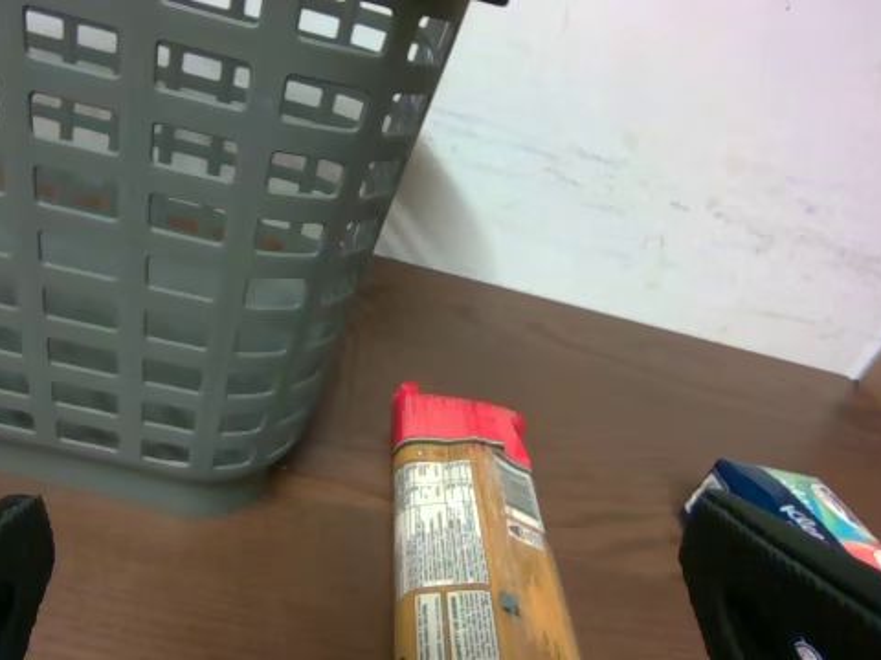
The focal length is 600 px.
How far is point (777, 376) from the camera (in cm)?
61.4
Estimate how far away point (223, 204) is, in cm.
18.8
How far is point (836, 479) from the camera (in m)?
0.470
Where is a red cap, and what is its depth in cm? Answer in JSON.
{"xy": [459, 418], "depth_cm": 36.2}
